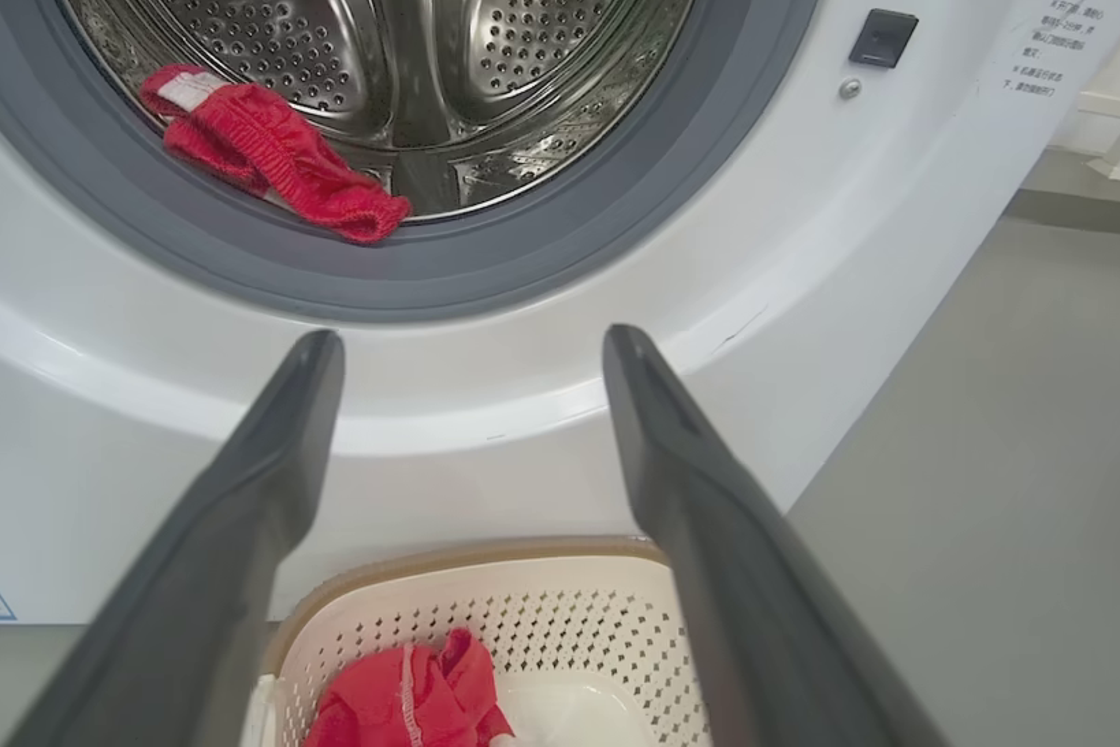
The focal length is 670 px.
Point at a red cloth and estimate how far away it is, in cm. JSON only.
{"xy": [443, 694], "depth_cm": 38.5}
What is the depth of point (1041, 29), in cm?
24.5
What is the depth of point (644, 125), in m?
0.326
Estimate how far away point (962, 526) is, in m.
0.733
